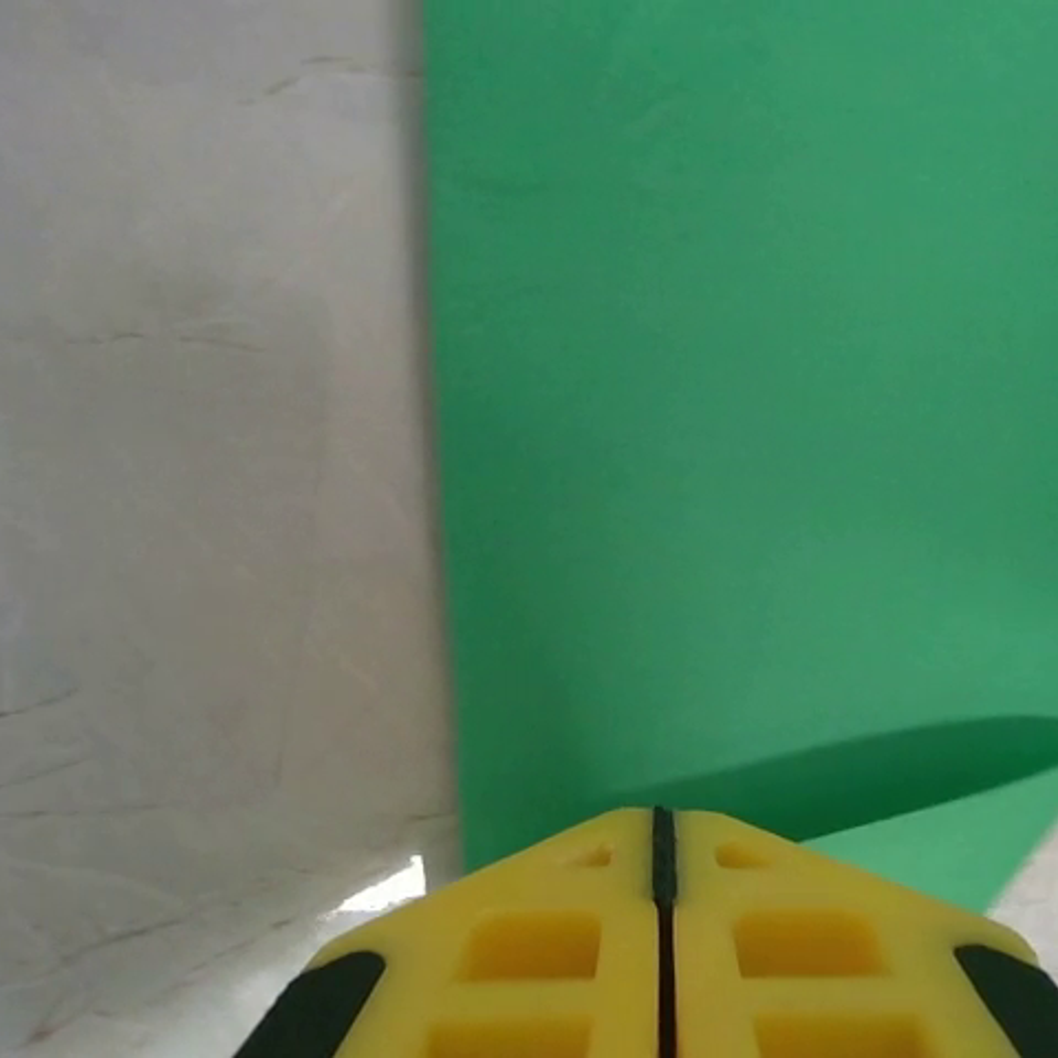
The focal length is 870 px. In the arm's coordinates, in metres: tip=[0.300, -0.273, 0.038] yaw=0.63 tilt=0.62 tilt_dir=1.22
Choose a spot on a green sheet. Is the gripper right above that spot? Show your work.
Green sheet: pixel (805, 276)
Where the gripper would land: (591, 798)
Gap right in the picture ≈ 0.031 m
Gap up in the picture ≈ 0.066 m
Picture right, in the arm's axes = (cos(yaw), sin(yaw)) = (cos(0.63), sin(0.63)) = (0.808, 0.589)
Picture up, in the arm's axes = (-sin(yaw), cos(yaw)) = (-0.589, 0.808)
Move = gap right × picture right + gap up × picture up = 0.031 × (0.808, 0.589) + 0.066 × (-0.589, 0.808) = (-0.014, 0.072) m
Target = tip + move = (0.300, -0.273) + (-0.014, 0.072) = (0.286, -0.201) m
Distance to move = √((-0.014)² + 0.072²) = 0.073 m
Lined up (within 0.02 m)? 0.073 ≥ 0.02, so no
